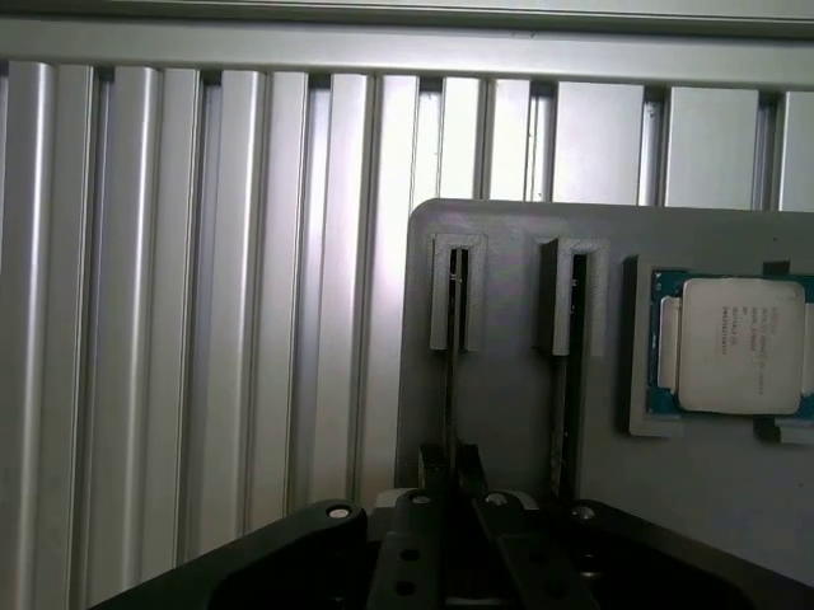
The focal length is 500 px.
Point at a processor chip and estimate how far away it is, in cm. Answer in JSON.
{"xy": [740, 345], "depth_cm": 15.4}
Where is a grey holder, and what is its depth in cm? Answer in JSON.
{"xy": [509, 421], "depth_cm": 17.1}
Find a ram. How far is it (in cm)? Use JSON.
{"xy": [452, 369], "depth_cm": 15.4}
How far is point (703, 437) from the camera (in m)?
0.168
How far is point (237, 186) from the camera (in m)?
0.182
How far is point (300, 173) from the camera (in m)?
0.182
